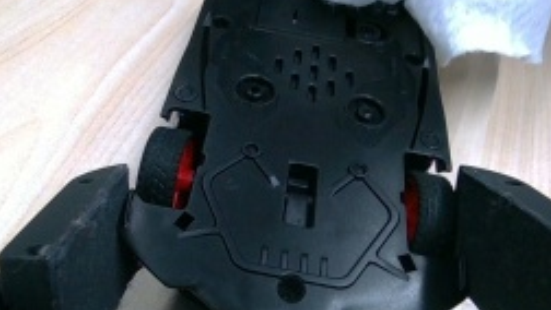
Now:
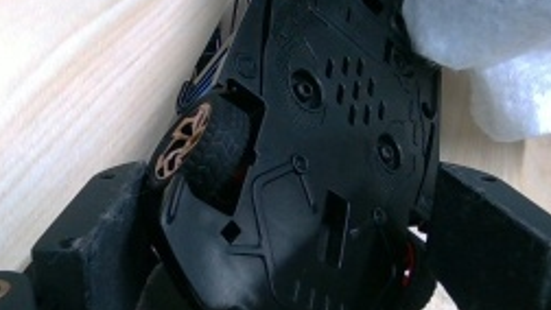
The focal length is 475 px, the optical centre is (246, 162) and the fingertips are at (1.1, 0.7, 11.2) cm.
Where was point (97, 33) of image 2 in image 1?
[139, 56]
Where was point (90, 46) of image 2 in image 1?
[135, 68]
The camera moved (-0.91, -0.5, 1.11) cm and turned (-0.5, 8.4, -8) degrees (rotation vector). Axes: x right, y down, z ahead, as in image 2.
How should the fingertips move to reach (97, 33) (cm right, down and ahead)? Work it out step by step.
Same point in image 1: (139, 56)
Lens distortion: small
With the camera's turn undone = (139, 56) rotated by (0.5, -8.4, 8) degrees = (80, 27)
Shift in x = 80 - 97 = -17 px
Pixels from centre = 80 - 246 = -166 px
Depth = (focal length * move right - pixels from centre * move ahead) / shift = (475 * (-0.91) - (-166) * 1.11) / (-17) = (-432.25 - (-184.26)) / (-17) = -247.99 / (-17) = 14.6 cm
Right of the camera = (x - centre x) * depth / focal length = (97 - 246) * 14.6 / 475 = -4.6 cm
Down from the camera = (y - centre y) * depth / focal length = (33 - 162) * 14.6 / 475 = -4.0 cm
Offset = (right, down, depth) - fingertips = (-4.6, -4.0, 14.6) - (1.1, 0.7, 11.2) = (-5.7, -4.7, 3.4) cm
Between the fingers? no
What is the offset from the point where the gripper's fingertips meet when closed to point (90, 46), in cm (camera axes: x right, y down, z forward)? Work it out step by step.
Same point in image 1: (135, 68)
Lens distortion: small
With the camera's turn undone = (135, 68) rotated by (0.5, -8.4, 8) degrees = (74, 39)
Shift in x = 74 - 90 = -16 px
Pixels from centre = 74 - 246 = -172 px
Depth = (focal length * move right - pixels from centre * move ahead) / shift = (475 * (-0.91) - (-172) * 1.11) / (-16) = (-432.25 - (-190.92)) / (-16) = -241.33 / (-16) = 15.1 cm
Right of the camera = (x - centre x) * depth / focal length = (90 - 246) * 15.1 / 475 = -5.0 cm
Down from the camera = (y - centre y) * depth / focal length = (46 - 162) * 15.1 / 475 = -3.7 cm
Offset = (right, down, depth) - fingertips = (-5.0, -3.7, 15.1) - (1.1, 0.7, 11.2) = (-6.1, -4.4, 3.9) cm
Between the fingers? no
